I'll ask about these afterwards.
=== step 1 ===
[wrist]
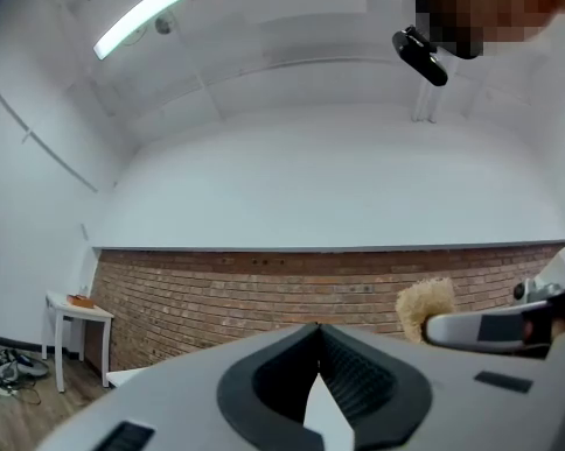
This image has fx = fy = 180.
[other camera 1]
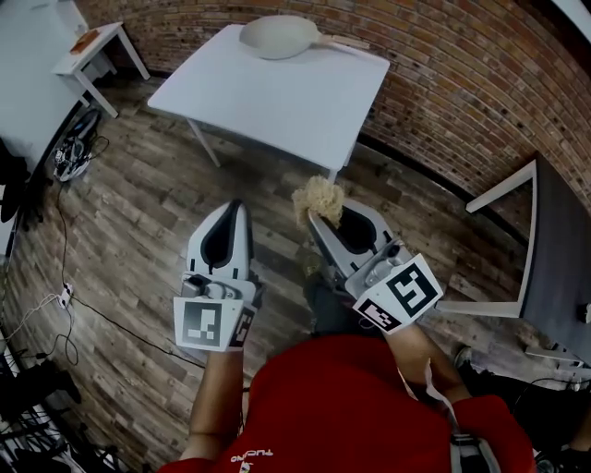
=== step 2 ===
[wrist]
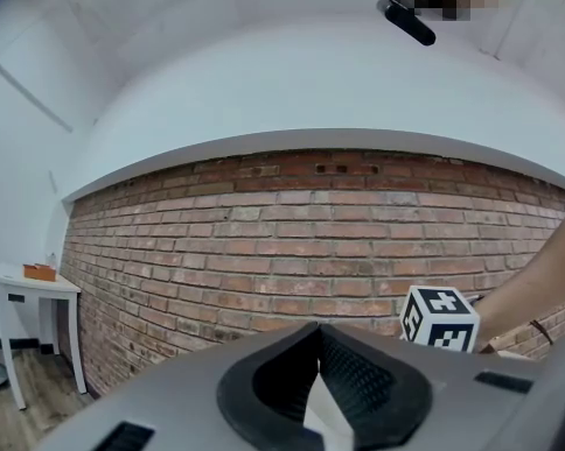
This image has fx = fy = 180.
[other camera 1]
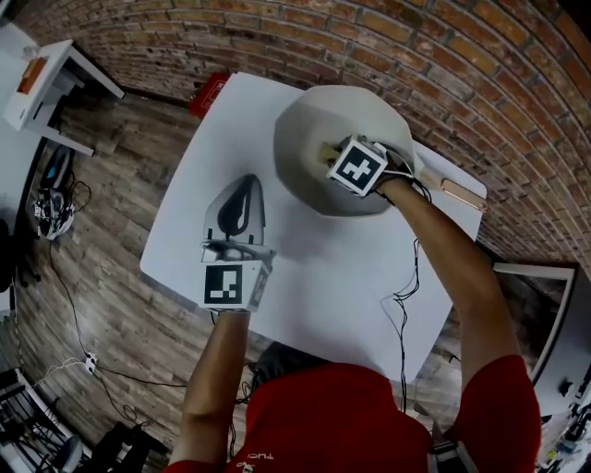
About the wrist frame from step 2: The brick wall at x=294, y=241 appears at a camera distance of 55.9 centimeters.
